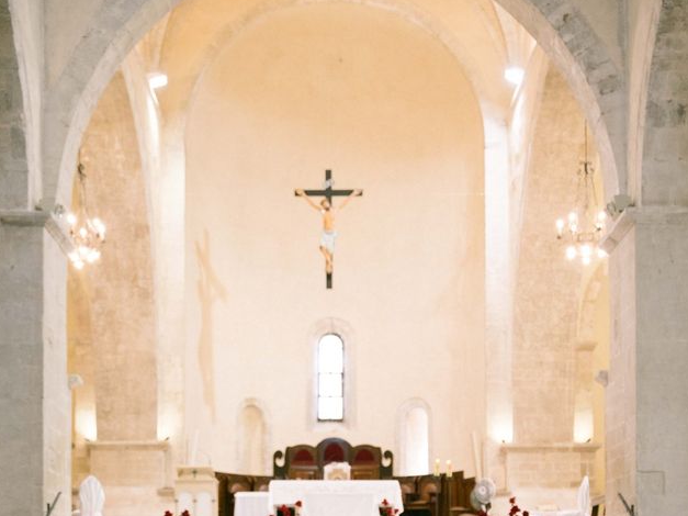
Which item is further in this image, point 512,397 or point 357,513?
point 512,397

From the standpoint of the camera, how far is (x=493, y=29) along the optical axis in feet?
66.5

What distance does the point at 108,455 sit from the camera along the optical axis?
19.7 m

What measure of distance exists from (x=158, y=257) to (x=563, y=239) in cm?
559

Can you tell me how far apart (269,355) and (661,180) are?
11.6 meters

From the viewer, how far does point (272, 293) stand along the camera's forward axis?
74.6ft

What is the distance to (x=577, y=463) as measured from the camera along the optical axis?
787 inches

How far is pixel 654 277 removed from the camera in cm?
1185

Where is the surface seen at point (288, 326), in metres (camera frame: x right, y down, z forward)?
(-0.90, 1.10, 22.81)

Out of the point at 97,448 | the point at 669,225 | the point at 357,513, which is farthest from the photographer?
the point at 97,448

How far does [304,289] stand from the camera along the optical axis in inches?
901

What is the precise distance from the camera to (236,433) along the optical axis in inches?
871

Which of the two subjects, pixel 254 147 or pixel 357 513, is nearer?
pixel 357 513

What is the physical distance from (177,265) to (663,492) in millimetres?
10168

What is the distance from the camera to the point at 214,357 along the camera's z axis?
21.9 meters

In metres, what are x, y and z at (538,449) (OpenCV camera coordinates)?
(2.72, 2.68, 19.88)

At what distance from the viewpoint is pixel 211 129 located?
21859mm

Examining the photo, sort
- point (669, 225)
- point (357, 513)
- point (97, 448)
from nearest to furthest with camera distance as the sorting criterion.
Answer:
1. point (669, 225)
2. point (357, 513)
3. point (97, 448)

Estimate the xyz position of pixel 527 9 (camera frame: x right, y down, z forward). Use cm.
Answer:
(171, -231, 1322)

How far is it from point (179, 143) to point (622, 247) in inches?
375

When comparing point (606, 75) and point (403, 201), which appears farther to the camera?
point (403, 201)

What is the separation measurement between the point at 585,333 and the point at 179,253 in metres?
6.00

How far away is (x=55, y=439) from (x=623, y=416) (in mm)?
4919
